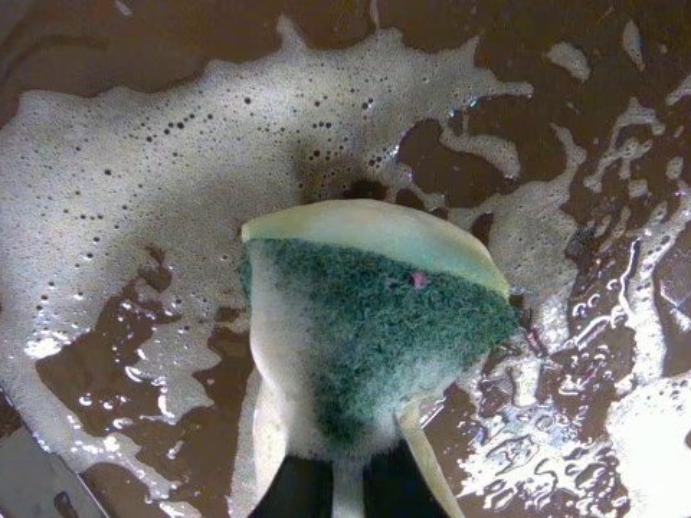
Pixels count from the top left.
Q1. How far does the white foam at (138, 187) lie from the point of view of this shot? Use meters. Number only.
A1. 0.100

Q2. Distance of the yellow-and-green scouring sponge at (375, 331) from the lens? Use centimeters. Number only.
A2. 8.0

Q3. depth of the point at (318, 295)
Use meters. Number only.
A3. 0.080

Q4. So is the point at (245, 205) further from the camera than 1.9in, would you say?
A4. Yes

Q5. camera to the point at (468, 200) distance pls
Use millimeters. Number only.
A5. 113

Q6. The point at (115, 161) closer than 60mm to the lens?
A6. No

